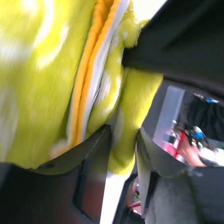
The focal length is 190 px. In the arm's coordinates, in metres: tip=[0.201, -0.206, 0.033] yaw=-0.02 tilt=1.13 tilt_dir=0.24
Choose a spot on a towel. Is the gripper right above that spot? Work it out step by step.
Towel: pixel (22, 62)
Spot straight below the gripper: (93, 120)
Error right in the picture: about -0.044 m
Error up in the picture: about 0.069 m
Picture right, in the arm's axes = (cos(yaw), sin(yaw)) = (cos(-0.02), sin(-0.02)) = (1.000, -0.020)
Picture up, in the arm's axes = (-sin(yaw), cos(yaw)) = (0.020, 1.000)
Move = error right * picture right + error up * picture up = -0.044 * (1.000, -0.020) + 0.069 * (0.020, 1.000) = (-0.043, 0.070) m
Goal = tip + move = (0.201, -0.206) + (-0.043, 0.070) = (0.158, -0.136) m
Length of the move = sqrt((-0.043)^2 + 0.070^2) = 0.082 m
Lined up (within 0.02 m)? 0.082 >= 0.02, so no
